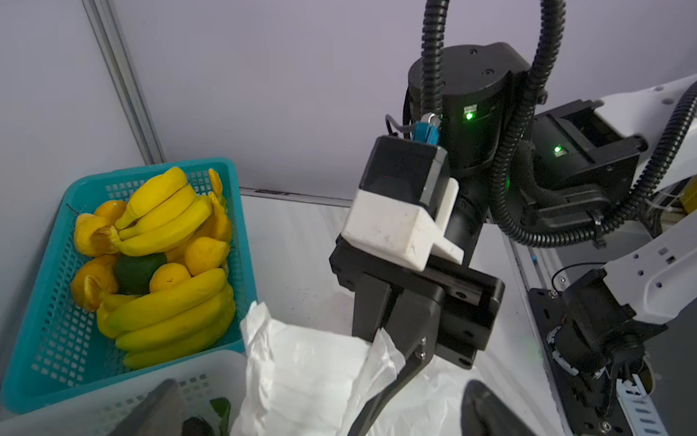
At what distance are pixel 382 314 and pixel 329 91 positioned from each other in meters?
0.484

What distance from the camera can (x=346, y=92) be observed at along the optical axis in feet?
1.966

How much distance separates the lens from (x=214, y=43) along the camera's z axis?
54.9cm

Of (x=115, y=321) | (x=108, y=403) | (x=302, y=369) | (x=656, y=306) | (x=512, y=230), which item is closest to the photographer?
(x=302, y=369)

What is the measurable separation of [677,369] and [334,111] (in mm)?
635

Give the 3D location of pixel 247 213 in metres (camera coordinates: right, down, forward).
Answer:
(-0.200, -0.009, 0.655)

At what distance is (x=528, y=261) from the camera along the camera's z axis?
0.642m

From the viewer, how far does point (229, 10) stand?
515 mm

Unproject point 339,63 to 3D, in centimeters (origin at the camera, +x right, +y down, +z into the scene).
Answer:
(-1.8, -24.3, 56.4)

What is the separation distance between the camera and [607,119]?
237mm

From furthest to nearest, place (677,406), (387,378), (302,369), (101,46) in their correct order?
(101,46) > (677,406) > (387,378) > (302,369)

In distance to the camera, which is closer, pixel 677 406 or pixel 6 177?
pixel 6 177

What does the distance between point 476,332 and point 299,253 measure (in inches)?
16.98

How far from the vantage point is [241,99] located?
617mm

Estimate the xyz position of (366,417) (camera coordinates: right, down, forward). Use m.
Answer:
(0.008, 0.088, 0.165)

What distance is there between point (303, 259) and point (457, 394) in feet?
1.247

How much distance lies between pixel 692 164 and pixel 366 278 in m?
0.221

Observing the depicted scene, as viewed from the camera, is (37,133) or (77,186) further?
(77,186)

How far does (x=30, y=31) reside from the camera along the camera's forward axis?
0.415 m

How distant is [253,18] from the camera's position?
0.521m

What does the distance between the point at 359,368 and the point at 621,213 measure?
18.7cm

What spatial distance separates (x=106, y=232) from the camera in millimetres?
442

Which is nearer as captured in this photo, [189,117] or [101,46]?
[101,46]
